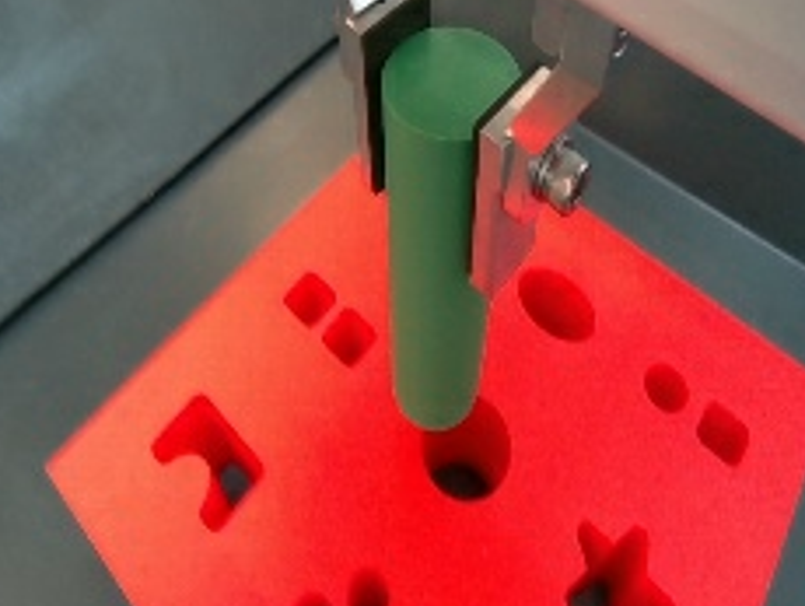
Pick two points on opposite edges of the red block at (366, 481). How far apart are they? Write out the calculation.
Physical size ≈ 26.4 cm
Edges: (85, 428), (773, 558)
Size in pixels = √((773 - 85)² + (558 - 428)²) = 700 px
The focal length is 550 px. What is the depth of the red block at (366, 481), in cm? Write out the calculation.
Distance from the camera = focal length × physical size / size in pixels = 550 × 26.4 / 700 = 20.7 cm
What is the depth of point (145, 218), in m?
0.33
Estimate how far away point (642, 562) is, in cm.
20.0
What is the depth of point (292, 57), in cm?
38.6
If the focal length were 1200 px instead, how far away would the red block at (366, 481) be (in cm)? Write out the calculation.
Distance from the camera = focal length × physical size / size in pixels = 1200 × 26.4 / 700 = 45.3 cm
